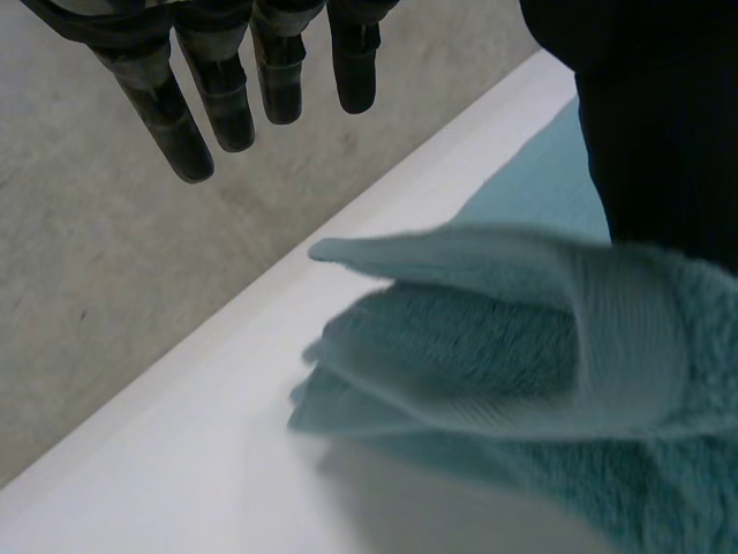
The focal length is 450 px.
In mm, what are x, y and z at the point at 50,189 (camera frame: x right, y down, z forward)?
(-368, -105, 515)

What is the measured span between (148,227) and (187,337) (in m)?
0.148

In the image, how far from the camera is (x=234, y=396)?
14.02 inches

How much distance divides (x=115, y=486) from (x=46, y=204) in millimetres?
347

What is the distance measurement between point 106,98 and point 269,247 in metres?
0.263

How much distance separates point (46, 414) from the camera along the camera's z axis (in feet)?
1.735

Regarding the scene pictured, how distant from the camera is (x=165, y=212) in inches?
22.51

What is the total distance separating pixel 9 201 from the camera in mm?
499

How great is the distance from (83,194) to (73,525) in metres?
0.367

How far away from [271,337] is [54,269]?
0.307m

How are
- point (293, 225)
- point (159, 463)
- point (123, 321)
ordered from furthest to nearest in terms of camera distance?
point (293, 225) → point (123, 321) → point (159, 463)

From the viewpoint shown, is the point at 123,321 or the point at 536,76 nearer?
the point at 123,321

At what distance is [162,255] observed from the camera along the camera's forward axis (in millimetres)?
574

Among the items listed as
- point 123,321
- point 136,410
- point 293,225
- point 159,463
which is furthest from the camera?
point 293,225

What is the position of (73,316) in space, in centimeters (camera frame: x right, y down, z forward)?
(-35.3, 4.3, 53.4)

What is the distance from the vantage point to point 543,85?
0.641 m

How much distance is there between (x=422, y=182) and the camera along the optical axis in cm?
54.4

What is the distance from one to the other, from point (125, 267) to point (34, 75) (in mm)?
231

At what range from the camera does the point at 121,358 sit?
0.561 meters

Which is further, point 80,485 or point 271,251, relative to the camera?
point 271,251

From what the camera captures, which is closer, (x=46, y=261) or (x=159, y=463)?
(x=159, y=463)

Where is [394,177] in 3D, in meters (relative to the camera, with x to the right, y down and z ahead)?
(0.036, -0.149, 0.650)

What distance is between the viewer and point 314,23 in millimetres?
641
